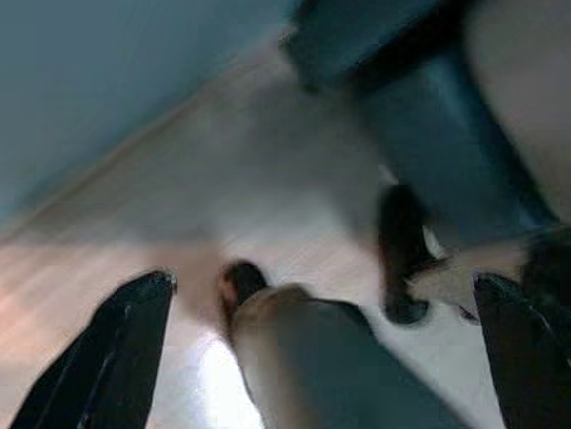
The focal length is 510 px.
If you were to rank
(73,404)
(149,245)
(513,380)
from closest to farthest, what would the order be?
(73,404)
(513,380)
(149,245)

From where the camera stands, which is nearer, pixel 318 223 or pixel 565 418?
pixel 565 418

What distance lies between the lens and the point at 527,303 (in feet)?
0.303

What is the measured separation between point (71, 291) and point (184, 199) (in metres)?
0.169

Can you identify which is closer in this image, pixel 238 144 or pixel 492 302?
pixel 492 302

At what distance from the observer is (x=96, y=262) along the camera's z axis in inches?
23.78

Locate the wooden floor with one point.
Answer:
(189, 193)

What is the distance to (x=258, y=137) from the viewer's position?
653 mm

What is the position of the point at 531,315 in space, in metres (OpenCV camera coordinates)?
(0.043, 0.017, 0.089)

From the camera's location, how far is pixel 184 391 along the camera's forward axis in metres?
0.629

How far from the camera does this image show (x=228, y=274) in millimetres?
637

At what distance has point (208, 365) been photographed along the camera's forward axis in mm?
638

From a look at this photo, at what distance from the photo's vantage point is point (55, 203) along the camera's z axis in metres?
0.589

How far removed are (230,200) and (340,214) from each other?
0.149 metres

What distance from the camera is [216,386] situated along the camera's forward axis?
641mm

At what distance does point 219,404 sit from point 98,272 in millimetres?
221

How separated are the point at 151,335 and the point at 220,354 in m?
0.564

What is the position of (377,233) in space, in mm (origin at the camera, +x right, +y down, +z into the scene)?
(126, 26, 701)
